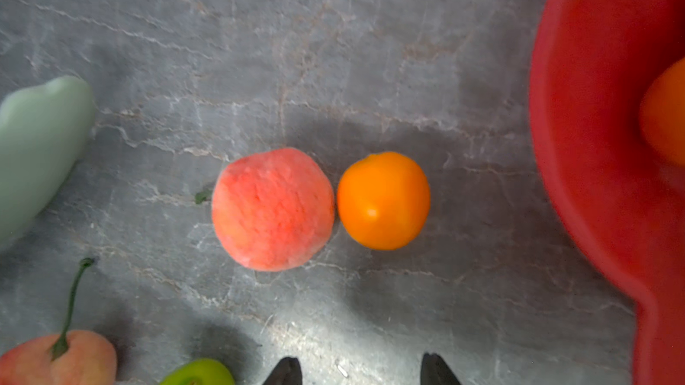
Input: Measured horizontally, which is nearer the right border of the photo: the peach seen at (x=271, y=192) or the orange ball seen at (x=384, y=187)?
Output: the orange ball
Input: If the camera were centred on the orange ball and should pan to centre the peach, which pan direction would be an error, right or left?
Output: right
